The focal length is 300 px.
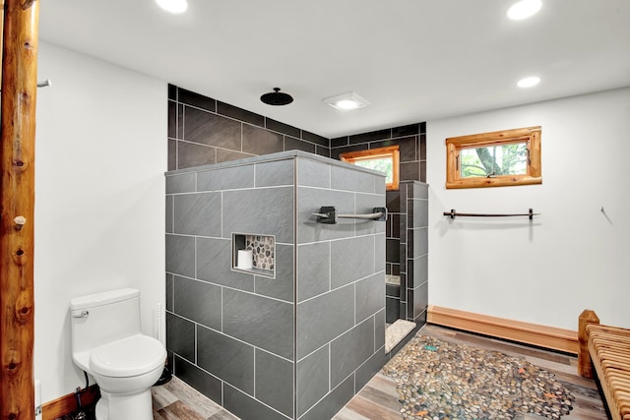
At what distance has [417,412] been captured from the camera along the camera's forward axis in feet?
6.40

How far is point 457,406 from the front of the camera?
2004 millimetres

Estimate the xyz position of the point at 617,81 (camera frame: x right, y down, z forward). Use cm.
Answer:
(255, -109, 251)

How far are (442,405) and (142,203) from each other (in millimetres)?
2644

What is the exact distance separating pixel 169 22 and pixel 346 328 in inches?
87.3

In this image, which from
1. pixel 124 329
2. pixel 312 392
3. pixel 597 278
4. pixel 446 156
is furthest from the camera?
pixel 446 156

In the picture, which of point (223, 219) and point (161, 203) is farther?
point (161, 203)

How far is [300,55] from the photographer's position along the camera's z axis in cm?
214

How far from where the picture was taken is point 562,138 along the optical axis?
2.87 m

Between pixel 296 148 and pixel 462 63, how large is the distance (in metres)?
2.18

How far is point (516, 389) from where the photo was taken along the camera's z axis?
2.21 m

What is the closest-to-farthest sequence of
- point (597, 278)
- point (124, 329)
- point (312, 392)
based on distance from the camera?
1. point (312, 392)
2. point (124, 329)
3. point (597, 278)

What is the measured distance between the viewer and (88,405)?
2053 millimetres

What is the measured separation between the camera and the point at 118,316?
6.88 ft

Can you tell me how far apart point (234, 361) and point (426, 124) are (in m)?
3.24

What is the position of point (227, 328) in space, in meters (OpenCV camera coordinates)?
(-0.58, 0.78, 1.97)

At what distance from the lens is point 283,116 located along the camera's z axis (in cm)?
351

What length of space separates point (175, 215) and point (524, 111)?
3484mm

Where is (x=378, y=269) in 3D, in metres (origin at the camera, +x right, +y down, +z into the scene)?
(0.52, 0.48, 2.44)

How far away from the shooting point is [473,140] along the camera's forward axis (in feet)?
10.8

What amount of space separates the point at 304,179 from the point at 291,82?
4.30 feet

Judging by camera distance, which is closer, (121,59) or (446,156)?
(121,59)

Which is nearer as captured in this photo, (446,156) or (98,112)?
(98,112)
